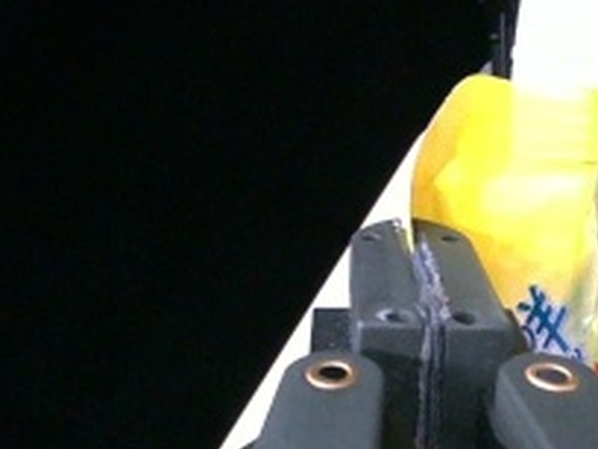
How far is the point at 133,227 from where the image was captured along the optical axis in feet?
3.398

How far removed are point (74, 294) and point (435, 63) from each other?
2.752ft

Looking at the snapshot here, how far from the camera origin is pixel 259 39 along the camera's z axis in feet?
3.601

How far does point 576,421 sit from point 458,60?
1.393m

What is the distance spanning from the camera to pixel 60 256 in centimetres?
98.4

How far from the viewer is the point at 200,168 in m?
1.080

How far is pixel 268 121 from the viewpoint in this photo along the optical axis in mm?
1131

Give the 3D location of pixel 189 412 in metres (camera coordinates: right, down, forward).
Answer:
(-0.190, 0.328, 1.130)

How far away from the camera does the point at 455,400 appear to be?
0.080 meters

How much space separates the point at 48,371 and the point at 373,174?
689mm

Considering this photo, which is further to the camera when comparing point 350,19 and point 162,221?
point 350,19

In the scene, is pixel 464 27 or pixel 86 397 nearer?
pixel 86 397

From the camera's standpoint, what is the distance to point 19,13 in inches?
35.46

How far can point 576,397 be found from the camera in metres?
0.066

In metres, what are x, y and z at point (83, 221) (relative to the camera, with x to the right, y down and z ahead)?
(-0.326, -0.005, 0.994)

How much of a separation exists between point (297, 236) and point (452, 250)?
1098 millimetres

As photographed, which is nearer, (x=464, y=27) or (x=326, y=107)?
(x=326, y=107)
